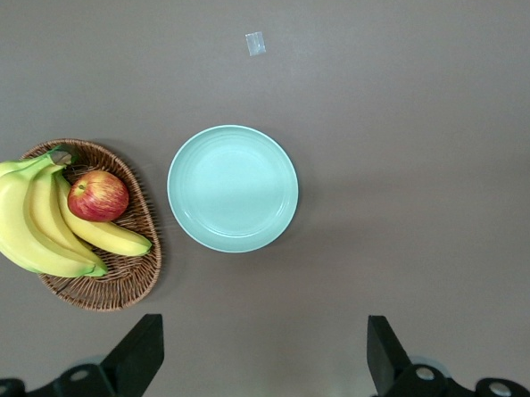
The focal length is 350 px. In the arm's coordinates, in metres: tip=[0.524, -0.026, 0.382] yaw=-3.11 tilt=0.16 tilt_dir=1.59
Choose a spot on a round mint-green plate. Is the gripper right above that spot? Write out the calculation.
Round mint-green plate: at (233, 179)
Spot straight below the gripper: (281, 172)
Offset right in the picture ≈ -0.075 m
Offset up in the picture ≈ -0.012 m
Picture right, in the arm's axes = (cos(yaw), sin(yaw)) = (cos(-3.11), sin(-3.11)) = (-1.000, -0.032)
Picture up, in the arm's axes = (-sin(yaw), cos(yaw)) = (0.032, -1.000)
Move = offset right · picture right + offset up · picture up = -0.075 · (-1.000, -0.032) + (-0.012) · (0.032, -1.000) = (0.075, 0.014) m
New position = tip + move = (0.524, -0.026) + (0.075, 0.014) = (0.599, -0.012) m
Distance to move = √(0.075² + 0.014²) = 0.076 m
Lined up (within 0.02 m)? 0.076 ≥ 0.02, so no
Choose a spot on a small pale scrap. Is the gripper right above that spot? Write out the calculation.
Small pale scrap: at (256, 47)
Spot straight below the gripper: (281, 172)
Offset right in the picture ≈ -0.032 m
Offset up in the picture ≈ 0.182 m
Picture right, in the arm's axes = (cos(yaw), sin(yaw)) = (cos(-3.11), sin(-3.11)) = (-1.000, -0.032)
Picture up, in the arm's axes = (-sin(yaw), cos(yaw)) = (0.032, -1.000)
Move = offset right · picture right + offset up · picture up = -0.032 · (-1.000, -0.032) + 0.182 · (0.032, -1.000) = (0.038, -0.181) m
New position = tip + move = (0.524, -0.026) + (0.038, -0.181) = (0.562, -0.207) m
Distance to move = √(0.038² + (-0.181)²) = 0.185 m
Lined up (within 0.02 m)? 0.185 ≥ 0.02, so no
